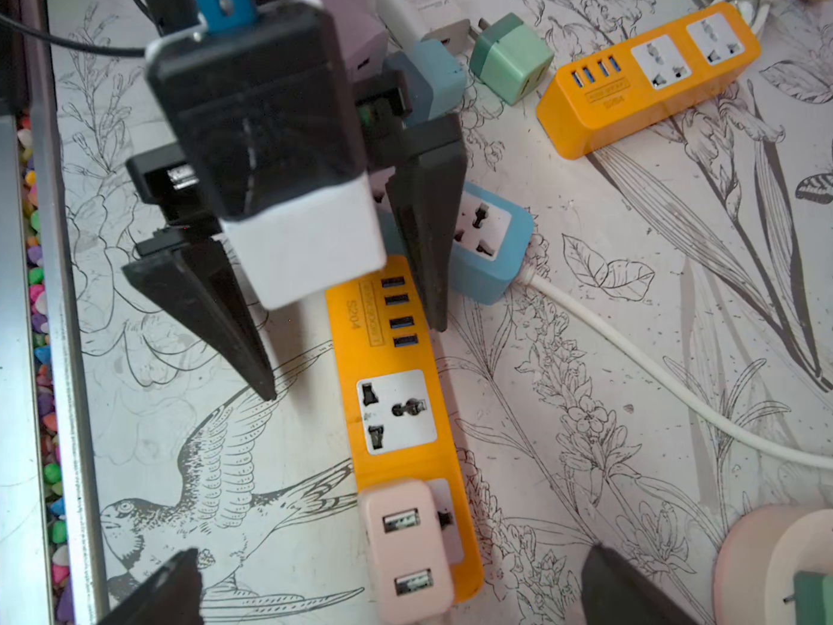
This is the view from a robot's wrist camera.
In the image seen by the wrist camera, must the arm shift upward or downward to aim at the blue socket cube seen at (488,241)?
Up

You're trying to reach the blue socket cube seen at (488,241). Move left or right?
Right

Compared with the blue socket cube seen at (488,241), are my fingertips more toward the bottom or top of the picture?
Bottom

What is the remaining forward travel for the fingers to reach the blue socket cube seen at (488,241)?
16.8 centimetres

